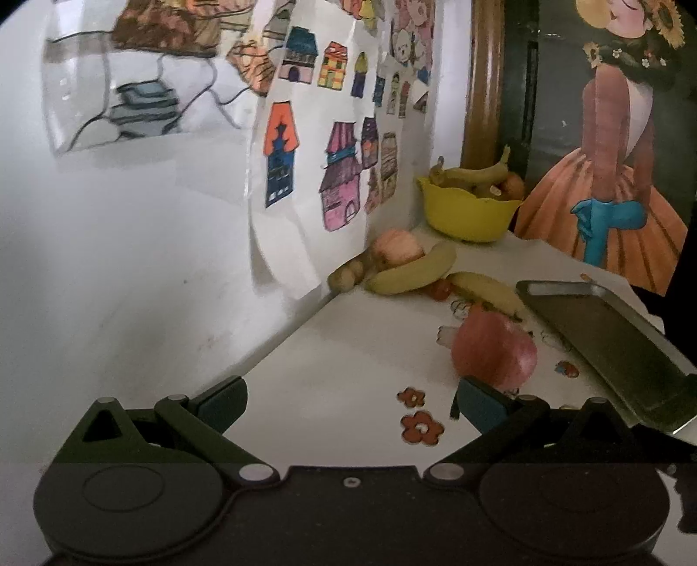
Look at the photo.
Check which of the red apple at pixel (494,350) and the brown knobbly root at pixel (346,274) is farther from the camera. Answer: The brown knobbly root
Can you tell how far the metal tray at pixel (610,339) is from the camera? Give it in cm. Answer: About 32.3 cm
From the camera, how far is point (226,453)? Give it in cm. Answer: About 6.6 cm
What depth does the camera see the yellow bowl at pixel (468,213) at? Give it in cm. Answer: About 52.9 cm
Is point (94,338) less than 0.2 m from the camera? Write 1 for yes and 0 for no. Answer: 1
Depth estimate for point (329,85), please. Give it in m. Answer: About 0.245 m
